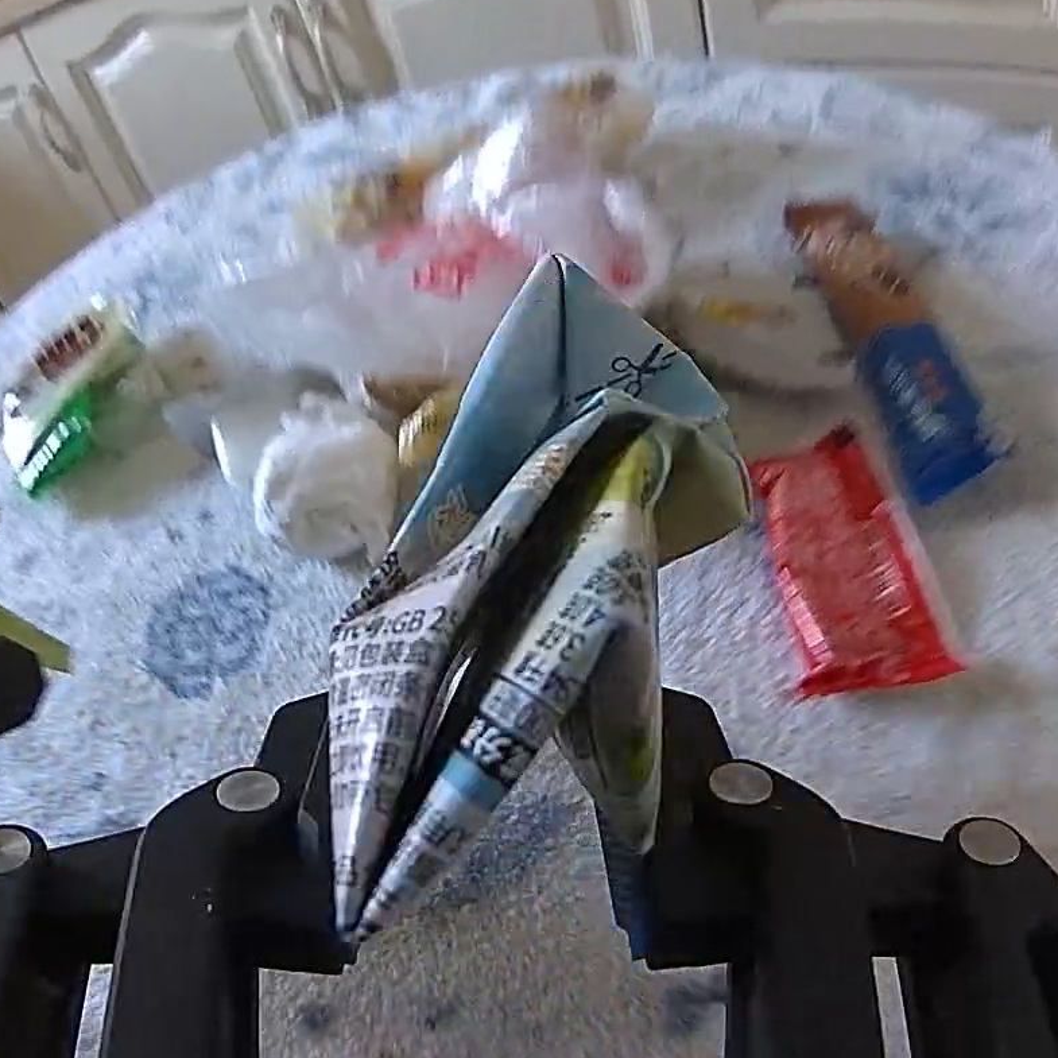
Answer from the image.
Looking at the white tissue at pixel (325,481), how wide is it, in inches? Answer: 1.3 in
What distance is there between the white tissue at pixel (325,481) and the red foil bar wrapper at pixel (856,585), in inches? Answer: 4.7 in
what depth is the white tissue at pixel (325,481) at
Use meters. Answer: 0.190 m
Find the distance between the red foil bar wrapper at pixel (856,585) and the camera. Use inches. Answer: 6.3 in
